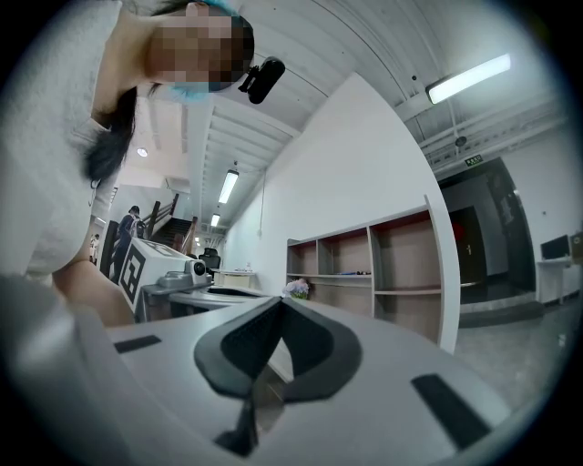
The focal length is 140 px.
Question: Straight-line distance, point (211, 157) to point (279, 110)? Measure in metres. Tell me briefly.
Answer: About 1.38 meters, straight-line.

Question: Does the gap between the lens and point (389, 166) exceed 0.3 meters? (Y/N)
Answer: Y

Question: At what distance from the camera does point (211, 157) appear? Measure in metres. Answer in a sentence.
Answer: The depth is 1.96 meters.

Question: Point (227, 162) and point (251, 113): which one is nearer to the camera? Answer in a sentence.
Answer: I'd say point (251, 113).

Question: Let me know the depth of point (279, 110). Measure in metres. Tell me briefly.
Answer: 1.27 meters, roughly.

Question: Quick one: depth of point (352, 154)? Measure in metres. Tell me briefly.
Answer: Roughly 0.80 meters from the viewpoint.

